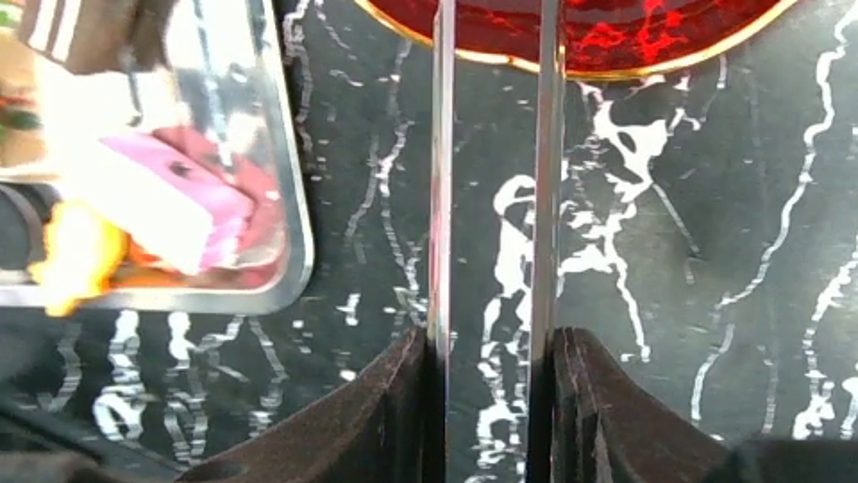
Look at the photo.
Is the silver tray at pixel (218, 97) rightward of where the gripper currently is?

No.

i need the depth for the silver tray

Around 12.2 inches.

